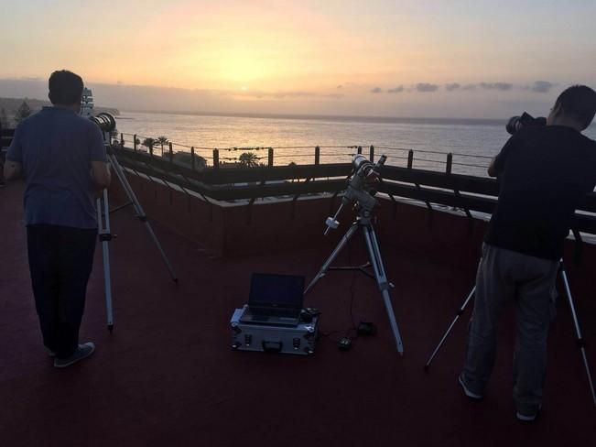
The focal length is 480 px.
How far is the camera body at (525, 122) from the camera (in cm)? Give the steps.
Opposite edges: (506, 129), (546, 117)
Real size ≈ 25.9 cm
Size in the image = √((546 − 506)² + (129 − 117)²) = 42 px
Depth = focal length × real size ÷ size in the image = 480 × 25.9 ÷ 42 = 296.0 cm
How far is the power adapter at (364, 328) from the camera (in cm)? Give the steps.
Opposite edges: (355, 329), (376, 329)
Real size ≈ 16.9 cm
Size in the image = 376 − 355 = 21 px
Depth = focal length × real size ÷ size in the image = 480 × 16.9 ÷ 21 = 386.3 cm
